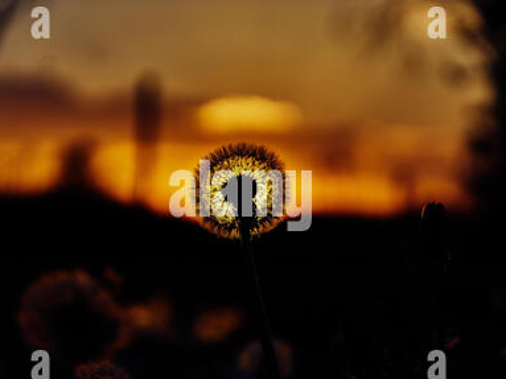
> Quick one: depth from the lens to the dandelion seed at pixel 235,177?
Depth: 41.5 cm.
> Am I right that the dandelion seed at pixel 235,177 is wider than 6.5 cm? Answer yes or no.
No.
